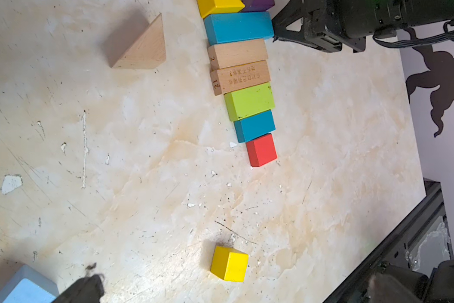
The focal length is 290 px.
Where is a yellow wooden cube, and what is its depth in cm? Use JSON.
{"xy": [229, 263], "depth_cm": 28.0}
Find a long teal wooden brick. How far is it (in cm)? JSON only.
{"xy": [237, 26], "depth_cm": 32.1}
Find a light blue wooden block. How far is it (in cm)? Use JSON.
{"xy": [18, 301], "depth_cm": 17.9}
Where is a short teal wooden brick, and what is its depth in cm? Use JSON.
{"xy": [254, 125], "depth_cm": 32.8}
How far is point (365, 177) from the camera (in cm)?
48.5
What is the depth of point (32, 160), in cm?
21.3
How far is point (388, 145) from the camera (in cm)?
53.9
